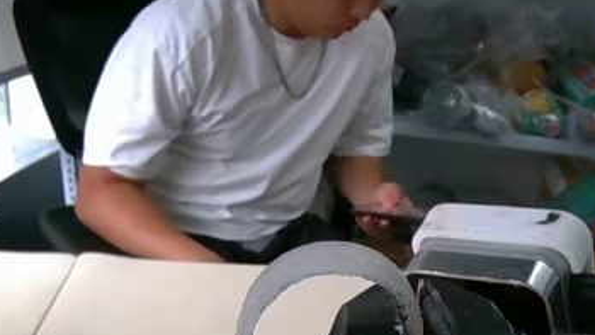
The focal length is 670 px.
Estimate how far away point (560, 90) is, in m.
1.557
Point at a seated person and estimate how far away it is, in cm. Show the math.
Location: (247, 97)
Opposite edges: (117, 45), (393, 58)
Apparent span = sqrt((393 - 117)^2 + (58 - 45)^2) = 276 px
Actual span ≈ 39.8 cm
Depth = focal length * actual span / apparent span = 670 * 39.8 / 276 = 96.6 cm
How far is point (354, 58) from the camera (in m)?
0.964
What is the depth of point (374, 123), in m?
1.056
